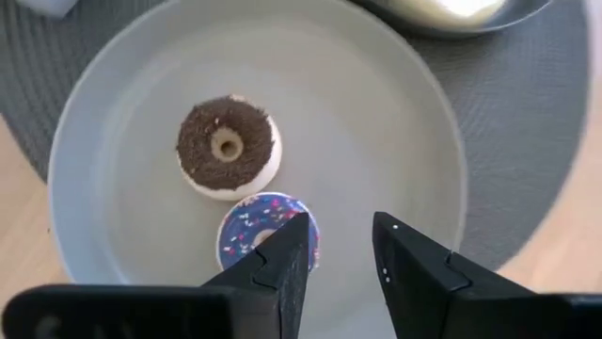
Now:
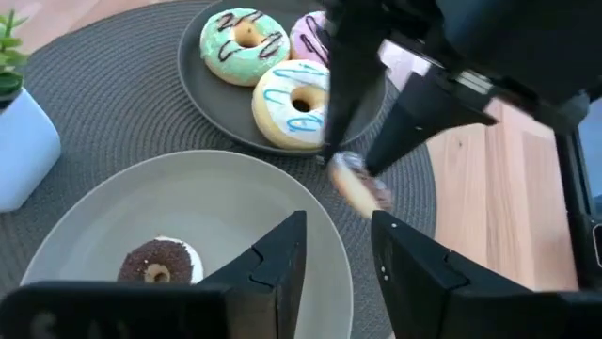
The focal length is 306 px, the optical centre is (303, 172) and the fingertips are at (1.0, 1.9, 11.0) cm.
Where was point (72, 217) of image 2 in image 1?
[118, 51]
